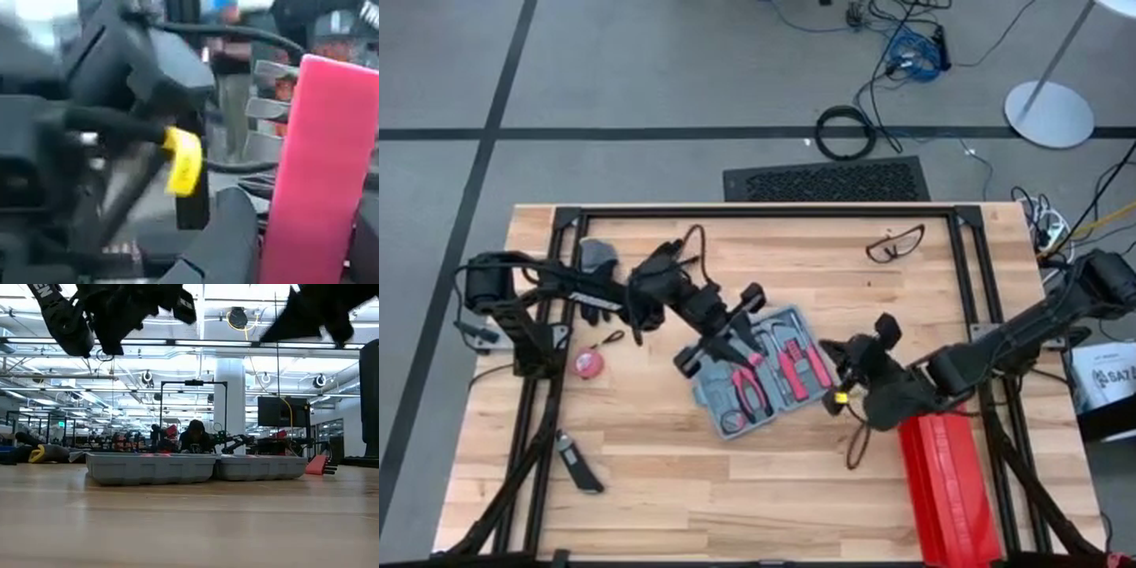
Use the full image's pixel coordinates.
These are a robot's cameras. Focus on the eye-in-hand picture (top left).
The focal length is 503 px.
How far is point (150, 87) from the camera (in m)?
0.260
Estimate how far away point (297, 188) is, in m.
0.098
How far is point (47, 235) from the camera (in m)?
0.226
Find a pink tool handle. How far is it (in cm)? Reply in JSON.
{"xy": [316, 175], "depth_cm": 9.7}
